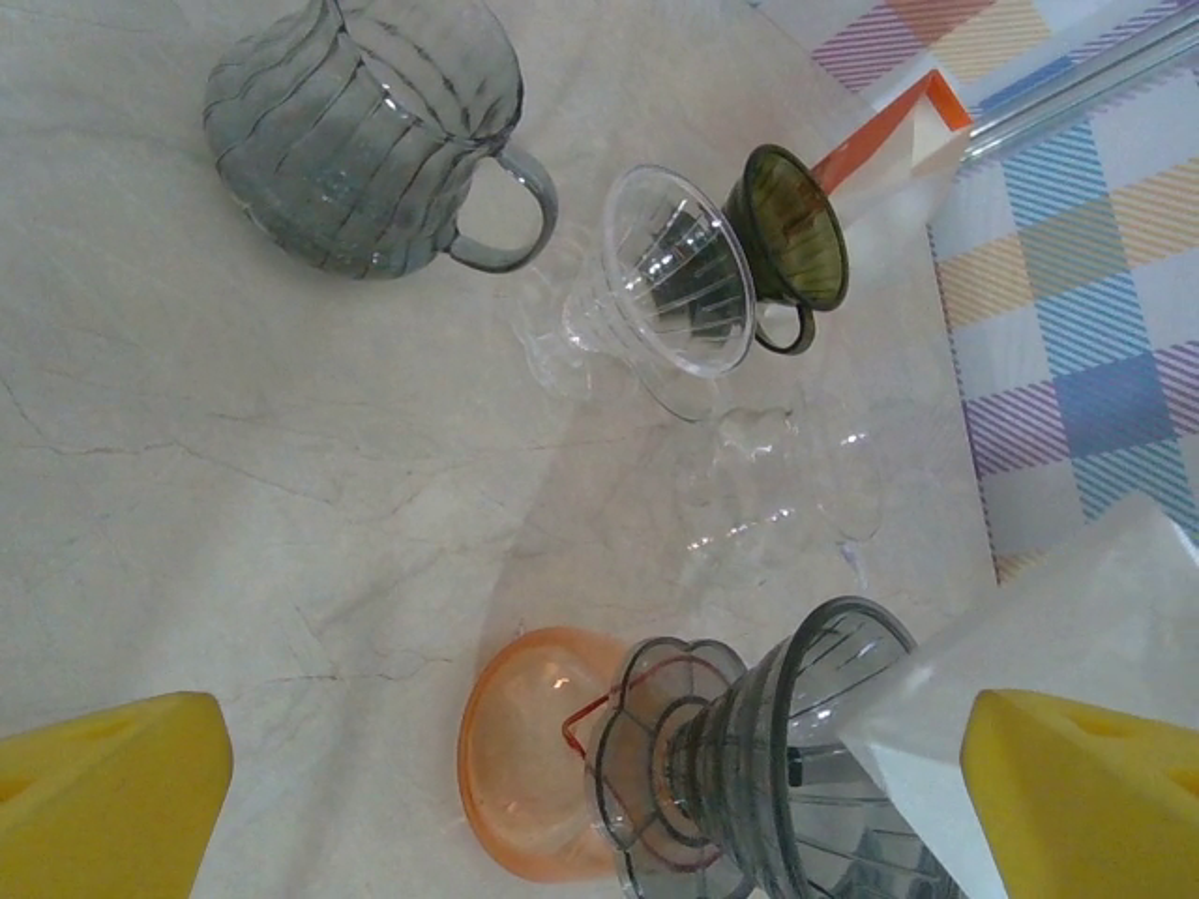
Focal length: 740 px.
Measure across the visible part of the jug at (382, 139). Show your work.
Actual size ≈ 11.3 cm
Opposite edges: (207, 139), (508, 139)
Size in pixels = 508 - 207 = 301 px
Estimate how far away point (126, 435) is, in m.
0.248
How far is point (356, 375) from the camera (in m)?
0.311
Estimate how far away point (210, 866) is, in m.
0.236
